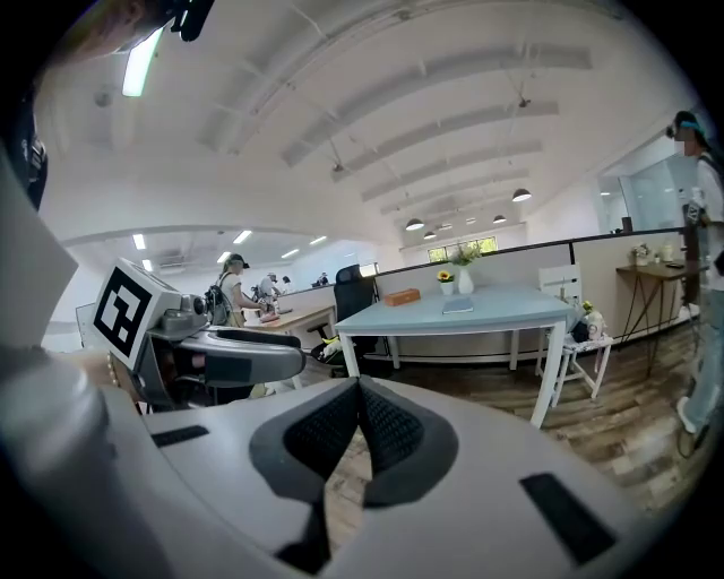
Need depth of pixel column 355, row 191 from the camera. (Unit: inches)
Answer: Roughly 181.1 inches
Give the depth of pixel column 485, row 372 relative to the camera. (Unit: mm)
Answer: Roughly 1211 millimetres
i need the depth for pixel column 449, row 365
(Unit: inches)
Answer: Roughly 57.6 inches
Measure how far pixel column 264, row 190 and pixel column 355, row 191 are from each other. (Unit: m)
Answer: Roughly 2.909 metres
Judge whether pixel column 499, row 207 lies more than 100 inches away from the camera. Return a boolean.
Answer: True
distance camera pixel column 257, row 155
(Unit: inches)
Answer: Roughly 87.4 inches
